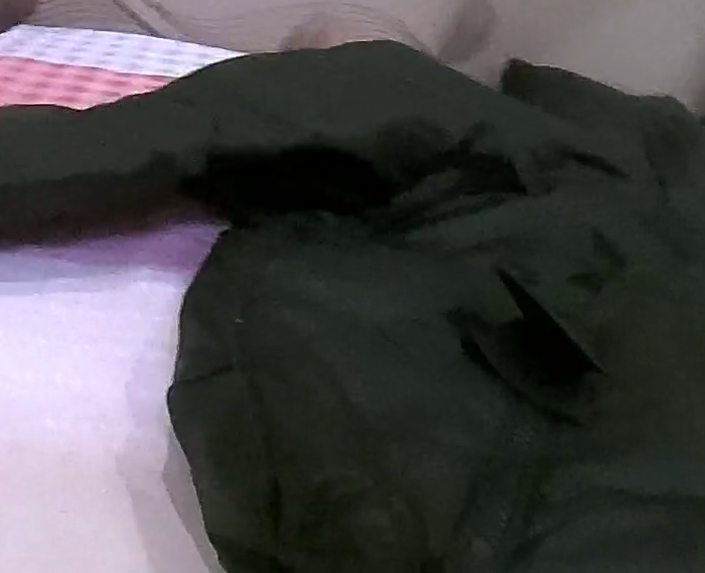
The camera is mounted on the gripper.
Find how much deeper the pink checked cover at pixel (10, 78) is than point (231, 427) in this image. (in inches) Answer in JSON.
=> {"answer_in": 11.3}
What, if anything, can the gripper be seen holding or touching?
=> Nothing can be seen in its grip, as the gripper itself isn't clearly in view.
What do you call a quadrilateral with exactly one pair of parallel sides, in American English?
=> A trapezoid
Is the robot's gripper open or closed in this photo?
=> It can't be told, because no gripper fingers are clearly visible.
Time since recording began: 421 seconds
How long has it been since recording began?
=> It has been 421 seconds since recording began.
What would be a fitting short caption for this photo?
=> Dark green garment on a pale surface
